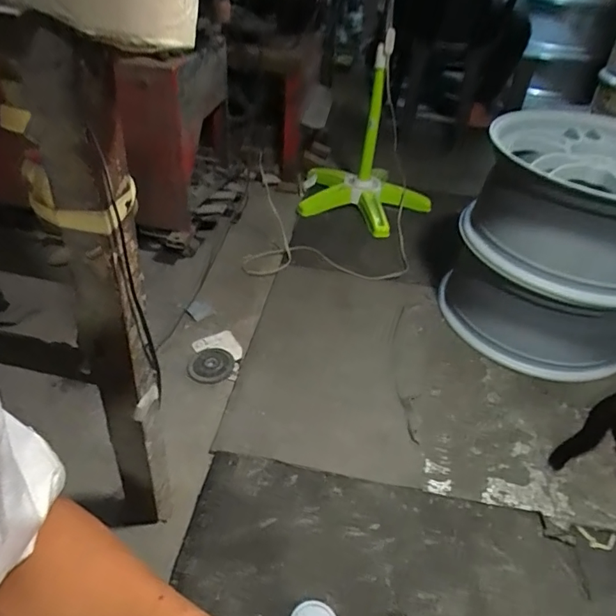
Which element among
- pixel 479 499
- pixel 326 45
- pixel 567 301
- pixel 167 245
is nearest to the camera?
pixel 479 499

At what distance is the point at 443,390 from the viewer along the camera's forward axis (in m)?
1.005

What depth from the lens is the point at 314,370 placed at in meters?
1.044

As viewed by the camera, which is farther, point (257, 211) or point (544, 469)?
point (257, 211)

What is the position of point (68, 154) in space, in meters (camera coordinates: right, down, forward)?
(-0.200, -0.128, 0.403)

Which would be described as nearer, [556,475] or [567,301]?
[556,475]

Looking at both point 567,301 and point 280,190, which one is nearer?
point 567,301

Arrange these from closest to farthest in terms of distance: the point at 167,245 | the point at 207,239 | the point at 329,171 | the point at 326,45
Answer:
the point at 167,245
the point at 207,239
the point at 329,171
the point at 326,45

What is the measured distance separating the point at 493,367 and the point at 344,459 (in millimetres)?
435

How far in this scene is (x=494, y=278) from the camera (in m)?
1.069

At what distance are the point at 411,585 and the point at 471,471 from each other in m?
0.241

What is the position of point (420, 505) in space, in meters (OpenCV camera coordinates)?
(0.189, 0.333, 0.811)

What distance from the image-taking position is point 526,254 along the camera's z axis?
3.462 ft

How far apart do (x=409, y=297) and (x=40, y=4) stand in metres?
1.056

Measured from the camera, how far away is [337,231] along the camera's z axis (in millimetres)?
1553

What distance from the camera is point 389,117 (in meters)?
1.883

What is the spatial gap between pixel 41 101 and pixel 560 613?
88.7 cm

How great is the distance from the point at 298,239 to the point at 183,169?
18.88 inches

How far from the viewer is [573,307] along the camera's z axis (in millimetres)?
969

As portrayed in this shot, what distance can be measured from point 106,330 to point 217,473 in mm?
412

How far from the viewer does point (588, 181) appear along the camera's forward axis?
87.5 centimetres

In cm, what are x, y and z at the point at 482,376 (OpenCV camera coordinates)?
(38.1, 15.0, 105.5)

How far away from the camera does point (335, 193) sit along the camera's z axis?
1.625 meters
